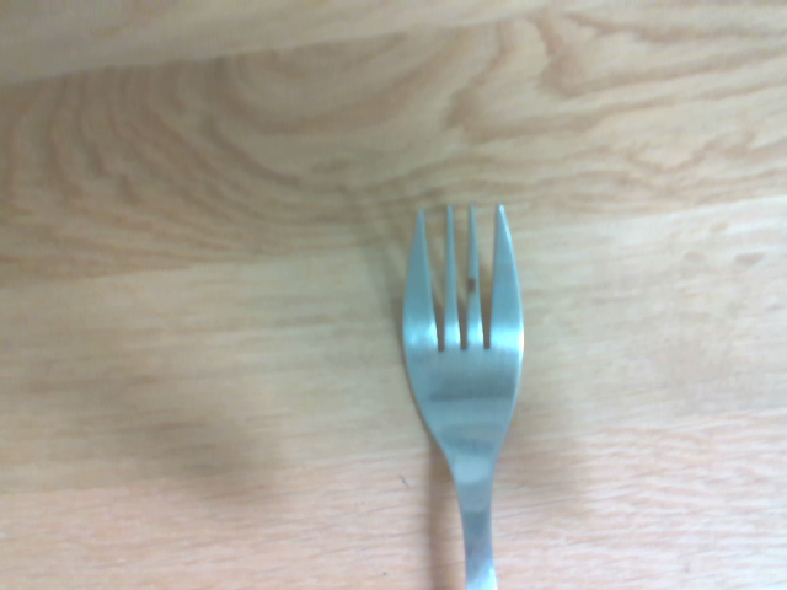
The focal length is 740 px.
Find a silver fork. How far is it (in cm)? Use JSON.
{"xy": [465, 387], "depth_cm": 17.5}
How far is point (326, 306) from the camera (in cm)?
18.0
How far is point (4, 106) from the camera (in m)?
0.18
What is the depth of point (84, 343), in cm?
18.1
